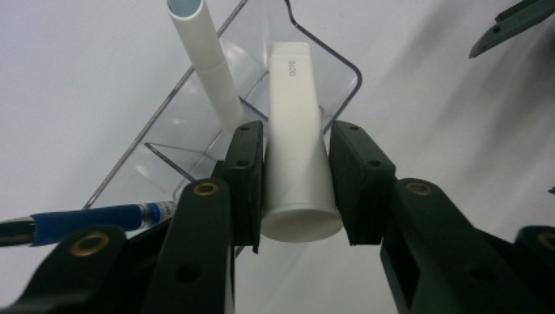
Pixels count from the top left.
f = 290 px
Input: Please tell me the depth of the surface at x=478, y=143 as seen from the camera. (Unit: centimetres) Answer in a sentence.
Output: The distance from the camera to the surface at x=478, y=143 is 21.9 centimetres.
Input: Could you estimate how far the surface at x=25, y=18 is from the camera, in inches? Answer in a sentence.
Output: The surface at x=25, y=18 sits 8.6 inches from the camera.
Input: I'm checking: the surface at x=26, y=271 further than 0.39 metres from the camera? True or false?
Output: false
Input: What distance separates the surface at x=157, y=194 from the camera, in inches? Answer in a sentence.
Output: Seen from the camera, the surface at x=157, y=194 lies at a depth of 8.4 inches.
